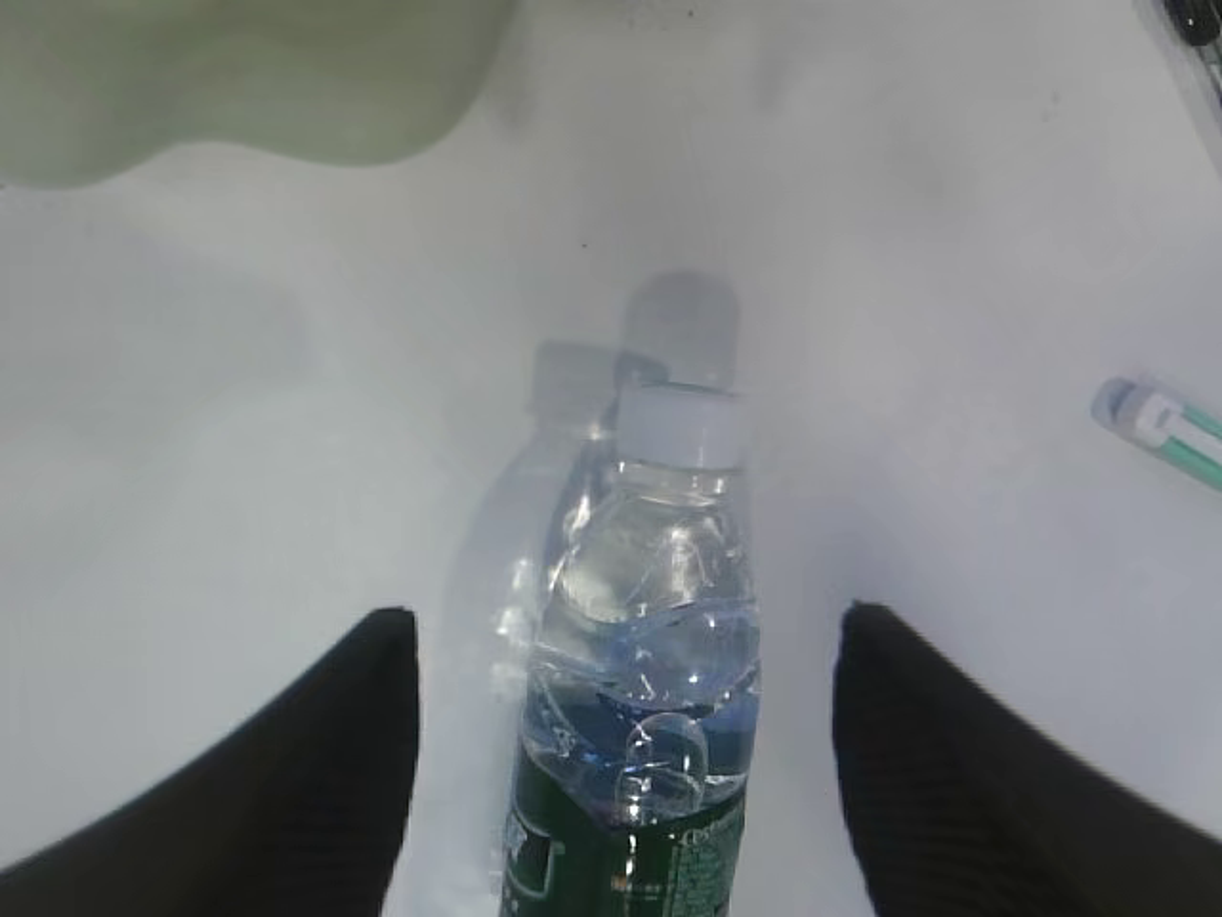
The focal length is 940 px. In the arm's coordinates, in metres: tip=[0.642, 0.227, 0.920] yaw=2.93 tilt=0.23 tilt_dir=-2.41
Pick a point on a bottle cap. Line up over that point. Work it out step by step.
Bottle cap: pixel (673, 425)
Where the gripper would land: (553, 448)
Error right in the picture ≈ 0.026 m
Error up in the picture ≈ 0.014 m
Picture right, in the arm's axes = (cos(yaw), sin(yaw)) = (cos(2.93), sin(2.93)) = (-0.978, 0.210)
Picture up, in the arm's axes = (-sin(yaw), cos(yaw)) = (-0.210, -0.978)
Move = error right × picture right + error up × picture up = 0.026 × (-0.978, 0.210) + 0.014 × (-0.210, -0.978) = (-0.028, -0.008) m
Target = tip + move = (0.642, 0.227) + (-0.028, -0.008) = (0.614, 0.219) m
Distance to move = √((-0.028)² + (-0.008)²) = 0.029 m
Lined up before moving (within 0.02 m)? 0.029 ≥ 0.02, so no
